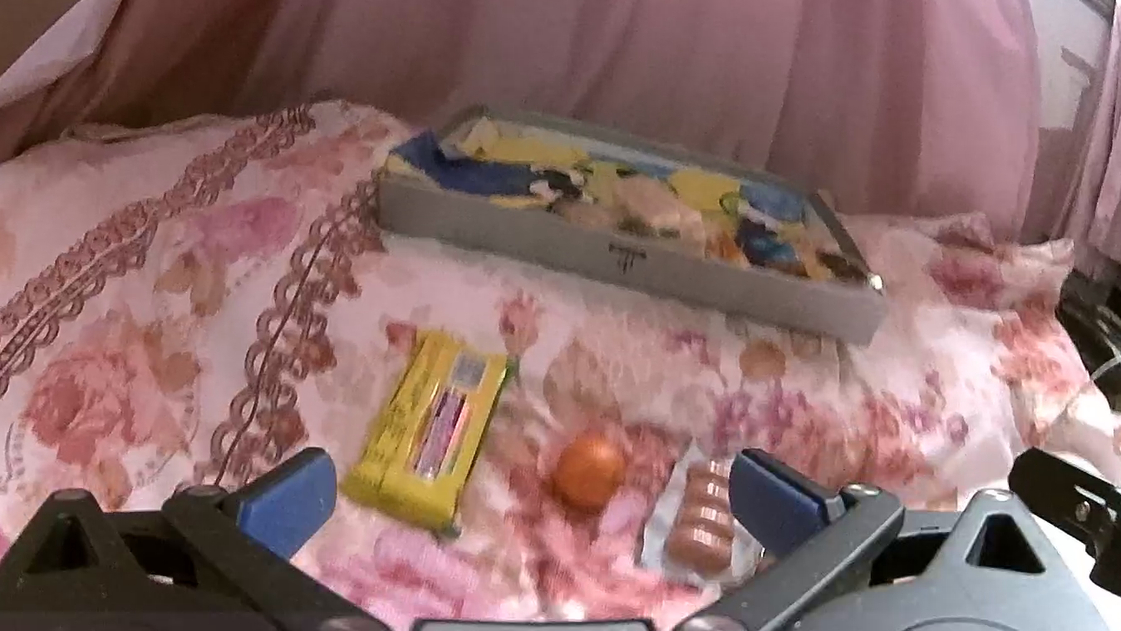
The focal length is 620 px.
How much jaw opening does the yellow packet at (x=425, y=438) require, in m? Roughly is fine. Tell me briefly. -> For the yellow packet at (x=425, y=438), the width is 0.05 m.
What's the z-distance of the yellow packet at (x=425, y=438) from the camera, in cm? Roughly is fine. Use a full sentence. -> From the viewpoint of this photo, the yellow packet at (x=425, y=438) is 29 cm away.
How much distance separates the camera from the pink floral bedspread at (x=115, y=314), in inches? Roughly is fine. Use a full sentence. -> The camera is separated from the pink floral bedspread at (x=115, y=314) by 12 in.
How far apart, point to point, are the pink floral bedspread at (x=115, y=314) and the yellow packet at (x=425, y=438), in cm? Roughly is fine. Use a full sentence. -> The actual distance between the pink floral bedspread at (x=115, y=314) and the yellow packet at (x=425, y=438) is close to 20 cm.
